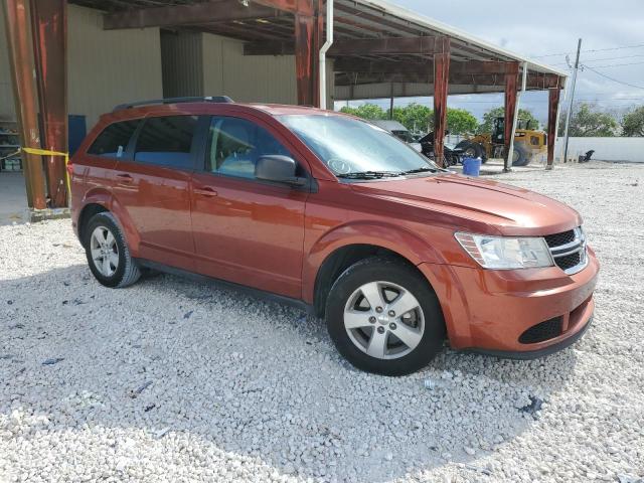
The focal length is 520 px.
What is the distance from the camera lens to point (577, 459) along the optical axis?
260cm

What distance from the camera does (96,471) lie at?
246 centimetres

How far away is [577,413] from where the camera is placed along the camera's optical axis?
3012 millimetres

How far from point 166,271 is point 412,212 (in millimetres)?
2425

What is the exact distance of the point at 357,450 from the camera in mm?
2662

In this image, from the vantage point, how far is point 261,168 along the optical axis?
3.51 metres

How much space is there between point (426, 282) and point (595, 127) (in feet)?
238

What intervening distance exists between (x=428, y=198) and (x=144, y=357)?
2.20 metres

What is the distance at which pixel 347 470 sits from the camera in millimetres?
2514

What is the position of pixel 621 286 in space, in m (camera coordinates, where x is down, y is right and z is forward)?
(0.45, 3.00, 5.27)

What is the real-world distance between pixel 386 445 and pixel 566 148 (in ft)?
126

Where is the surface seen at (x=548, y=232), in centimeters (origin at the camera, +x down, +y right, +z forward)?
(-5, 134, 311)

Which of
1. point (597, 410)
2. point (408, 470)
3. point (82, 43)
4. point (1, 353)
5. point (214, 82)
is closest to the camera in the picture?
point (408, 470)

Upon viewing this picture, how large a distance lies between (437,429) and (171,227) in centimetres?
269

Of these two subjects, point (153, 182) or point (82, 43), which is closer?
point (153, 182)

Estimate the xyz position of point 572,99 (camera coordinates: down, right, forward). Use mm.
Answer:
(-11100, 19494, 40906)

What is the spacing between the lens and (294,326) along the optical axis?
4188 mm

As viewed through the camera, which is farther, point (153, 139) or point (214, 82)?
point (214, 82)

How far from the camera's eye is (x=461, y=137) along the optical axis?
50281mm

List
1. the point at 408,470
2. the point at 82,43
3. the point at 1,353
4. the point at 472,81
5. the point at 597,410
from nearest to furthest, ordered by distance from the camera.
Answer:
the point at 408,470 < the point at 597,410 < the point at 1,353 < the point at 82,43 < the point at 472,81

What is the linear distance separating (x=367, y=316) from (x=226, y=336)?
4.01 ft

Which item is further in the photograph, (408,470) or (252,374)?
(252,374)

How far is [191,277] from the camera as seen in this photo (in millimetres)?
4391
